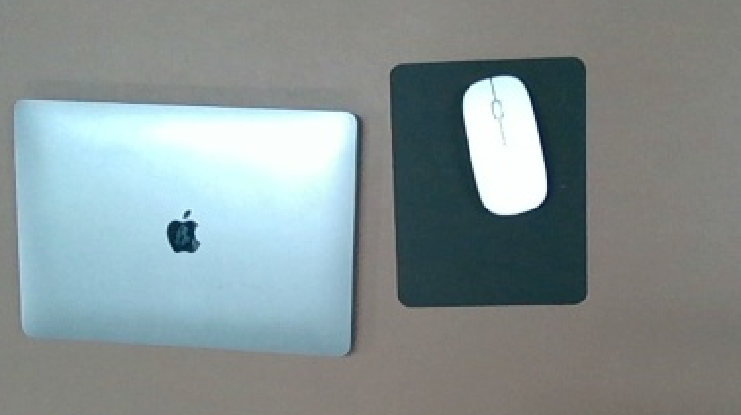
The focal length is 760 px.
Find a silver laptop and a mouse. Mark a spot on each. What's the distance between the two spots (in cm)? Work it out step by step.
Silver laptop: at (181, 226), depth ≈ 66.5 cm
Mouse: at (498, 118), depth ≈ 61.8 cm
Difference across the image ≈ 28.8 cm
Depth difference = 66.5 − 61.8 = 4.7 cm
Straight-line distance = √(difference across the image² + depth difference²) = √(28.8² + 4.7²) = 29.2 cm
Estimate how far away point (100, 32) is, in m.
0.653
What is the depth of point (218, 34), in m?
0.647
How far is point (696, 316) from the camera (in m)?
0.656
